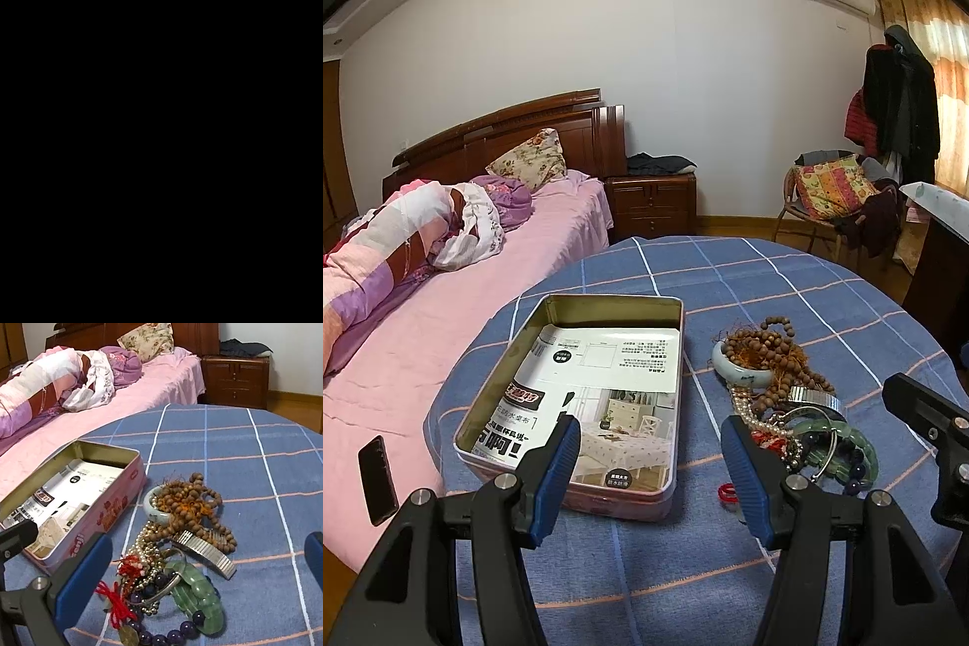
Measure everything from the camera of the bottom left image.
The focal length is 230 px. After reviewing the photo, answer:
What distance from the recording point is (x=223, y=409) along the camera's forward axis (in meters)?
0.46

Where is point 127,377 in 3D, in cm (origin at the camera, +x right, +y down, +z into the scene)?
(-21.7, -61.2, 123.6)

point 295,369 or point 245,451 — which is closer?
point 245,451

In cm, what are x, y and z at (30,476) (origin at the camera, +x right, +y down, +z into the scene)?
(-20.1, -0.8, 31.1)

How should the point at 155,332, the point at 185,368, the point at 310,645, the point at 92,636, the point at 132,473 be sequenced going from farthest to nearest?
the point at 155,332, the point at 185,368, the point at 132,473, the point at 92,636, the point at 310,645

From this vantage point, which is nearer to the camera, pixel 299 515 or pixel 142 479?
pixel 299 515

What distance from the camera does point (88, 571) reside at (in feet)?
0.29

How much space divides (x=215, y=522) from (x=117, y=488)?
123 mm

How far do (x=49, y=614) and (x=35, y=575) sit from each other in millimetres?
219

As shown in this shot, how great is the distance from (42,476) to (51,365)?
87.8cm

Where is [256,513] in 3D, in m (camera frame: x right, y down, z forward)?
(0.111, 0.035, 0.256)

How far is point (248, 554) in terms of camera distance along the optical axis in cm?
21.8

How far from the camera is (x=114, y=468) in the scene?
1.187 feet

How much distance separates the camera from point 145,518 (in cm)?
28.5

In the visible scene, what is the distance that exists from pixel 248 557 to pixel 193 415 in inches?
12.88

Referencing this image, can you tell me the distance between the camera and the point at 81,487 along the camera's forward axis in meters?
0.35

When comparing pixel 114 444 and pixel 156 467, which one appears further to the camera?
pixel 114 444

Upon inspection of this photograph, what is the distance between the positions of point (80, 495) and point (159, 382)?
3.468 feet

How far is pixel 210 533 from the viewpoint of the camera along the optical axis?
0.774 ft

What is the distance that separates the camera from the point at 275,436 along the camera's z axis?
0.36 metres

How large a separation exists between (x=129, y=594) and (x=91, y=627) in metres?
0.05

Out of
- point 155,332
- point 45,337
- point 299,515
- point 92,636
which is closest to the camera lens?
point 92,636

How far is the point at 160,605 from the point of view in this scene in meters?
0.20
